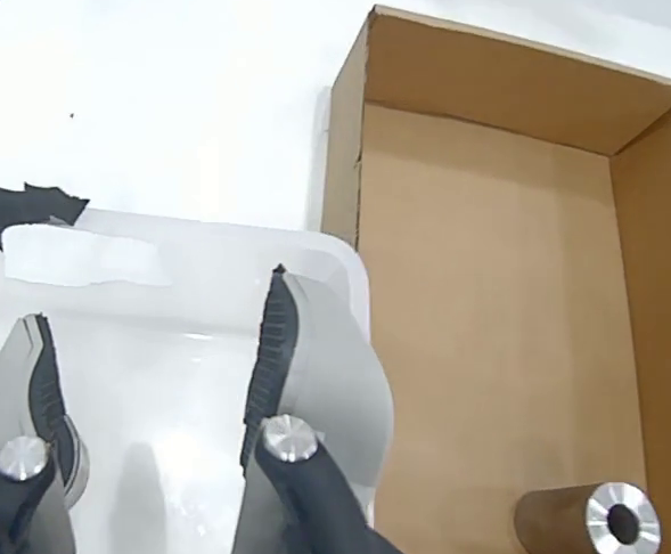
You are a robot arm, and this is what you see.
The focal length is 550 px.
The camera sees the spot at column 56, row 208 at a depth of 192 millimetres.
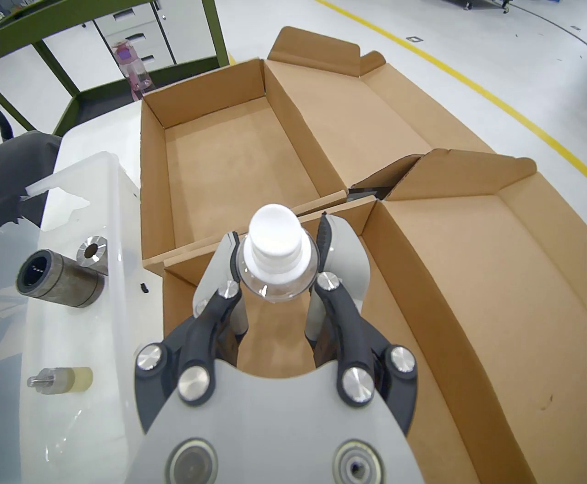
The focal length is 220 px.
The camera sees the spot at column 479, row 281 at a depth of 181 millimetres.
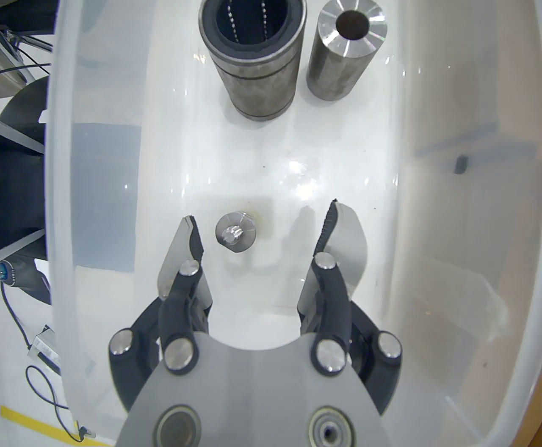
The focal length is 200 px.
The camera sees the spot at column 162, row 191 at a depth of 169 millimetres.
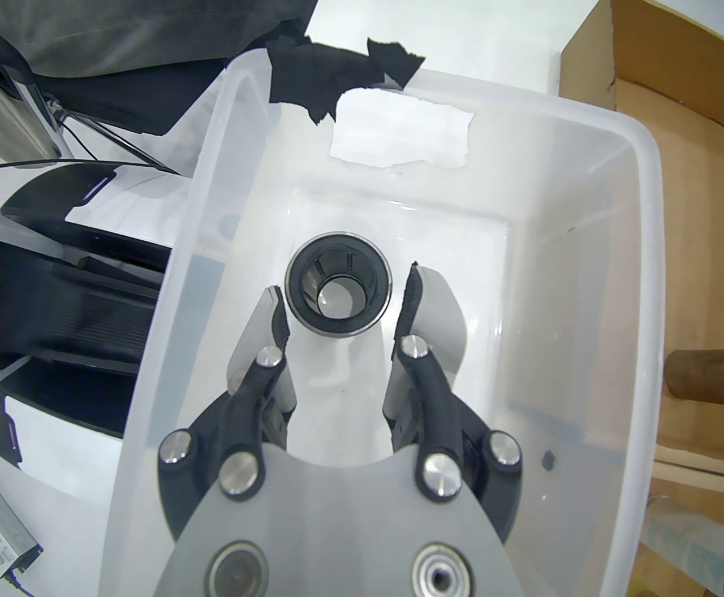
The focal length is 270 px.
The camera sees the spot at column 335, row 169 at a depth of 191 millimetres.
